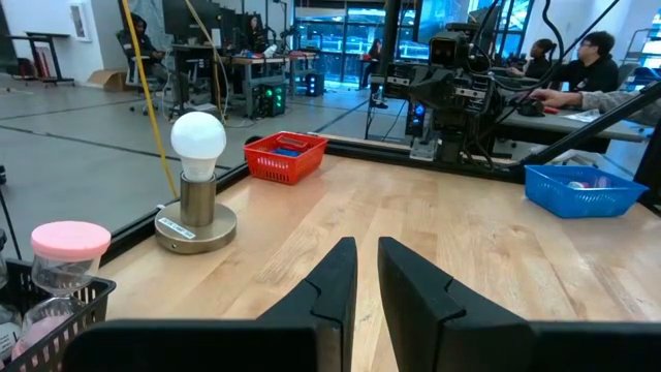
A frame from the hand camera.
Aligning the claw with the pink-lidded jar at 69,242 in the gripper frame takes 0.185 m left and 0.052 m down.
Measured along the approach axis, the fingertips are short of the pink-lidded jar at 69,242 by 0.096 m.
